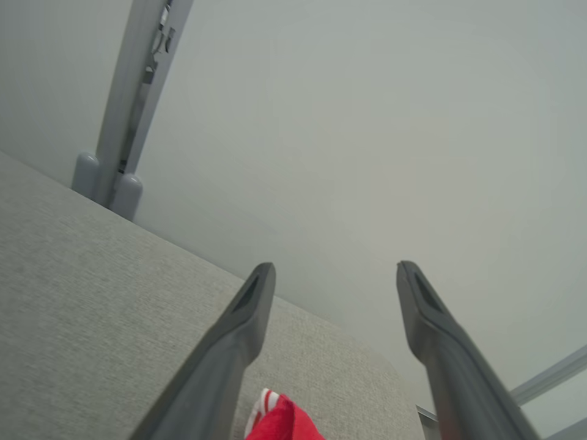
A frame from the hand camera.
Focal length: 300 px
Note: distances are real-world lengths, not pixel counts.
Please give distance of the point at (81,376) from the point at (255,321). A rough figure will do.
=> 17 cm
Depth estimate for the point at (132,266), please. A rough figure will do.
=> 28 cm
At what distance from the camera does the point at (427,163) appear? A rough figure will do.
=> 48 cm
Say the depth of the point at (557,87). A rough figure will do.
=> 40 cm
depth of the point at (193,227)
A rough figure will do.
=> 62 cm
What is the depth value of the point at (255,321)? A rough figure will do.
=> 8 cm
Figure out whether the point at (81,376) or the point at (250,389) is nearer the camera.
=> the point at (81,376)
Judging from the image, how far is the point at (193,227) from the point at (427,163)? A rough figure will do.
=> 45 cm
